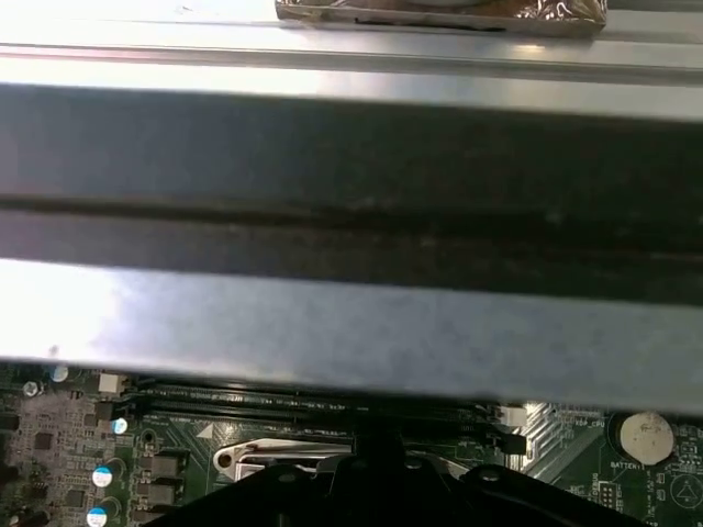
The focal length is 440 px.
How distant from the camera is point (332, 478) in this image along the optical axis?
0.137 m

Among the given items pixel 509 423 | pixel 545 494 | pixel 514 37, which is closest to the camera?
pixel 545 494

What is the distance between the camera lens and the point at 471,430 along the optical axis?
0.159 metres

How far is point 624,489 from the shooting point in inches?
6.52

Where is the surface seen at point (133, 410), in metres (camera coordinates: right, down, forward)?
(-0.083, 0.054, 0.166)

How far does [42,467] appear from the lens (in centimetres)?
17.3

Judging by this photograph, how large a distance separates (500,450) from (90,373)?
163 mm

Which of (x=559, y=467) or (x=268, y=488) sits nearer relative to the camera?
(x=268, y=488)

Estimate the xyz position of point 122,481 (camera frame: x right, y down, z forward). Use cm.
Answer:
(-9.0, 8.4, 17.1)

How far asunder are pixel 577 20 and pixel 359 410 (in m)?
0.205

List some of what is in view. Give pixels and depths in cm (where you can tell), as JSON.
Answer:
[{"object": "case wall", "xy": [352, 329]}, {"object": "shiny cover", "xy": [264, 452], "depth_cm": 16.4}]

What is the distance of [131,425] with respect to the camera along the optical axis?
0.172m

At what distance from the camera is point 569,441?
16.8cm

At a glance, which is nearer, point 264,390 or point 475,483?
point 475,483

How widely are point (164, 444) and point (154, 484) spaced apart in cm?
1.5

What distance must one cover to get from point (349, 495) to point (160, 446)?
91mm

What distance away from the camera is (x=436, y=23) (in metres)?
0.223

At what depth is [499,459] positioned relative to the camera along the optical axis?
0.160 meters
